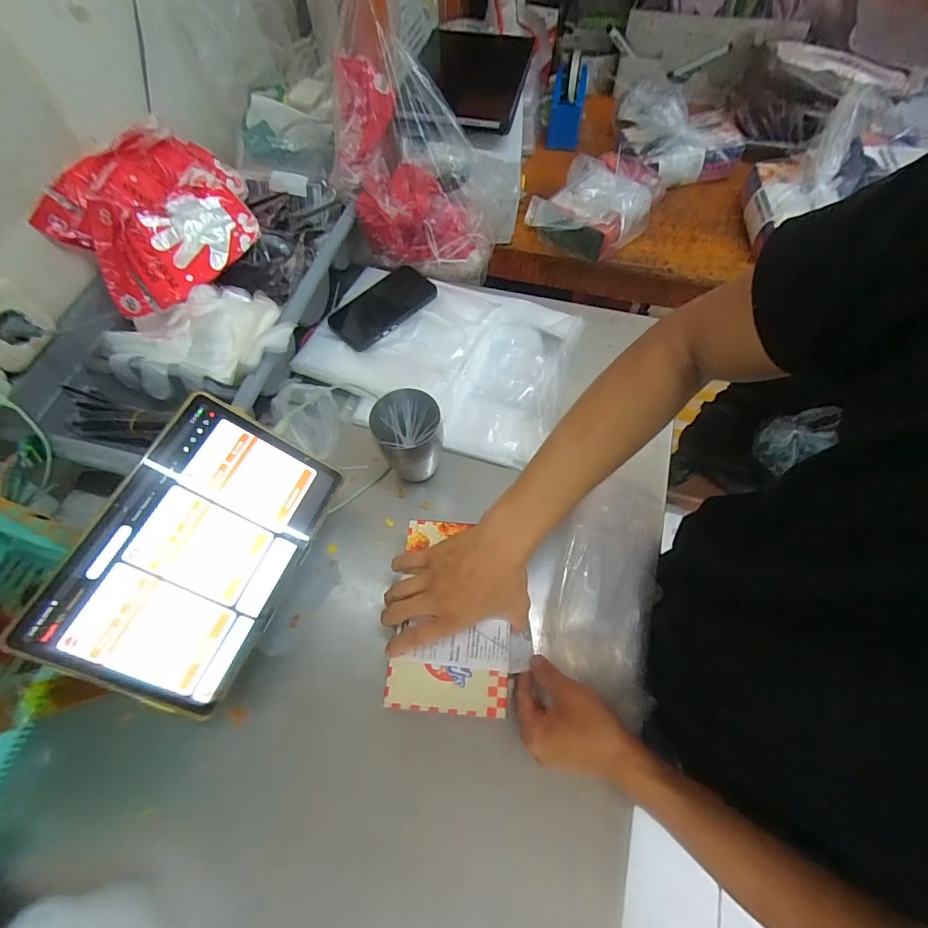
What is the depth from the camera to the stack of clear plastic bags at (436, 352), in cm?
64.9
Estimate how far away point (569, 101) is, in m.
0.88
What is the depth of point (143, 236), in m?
0.60
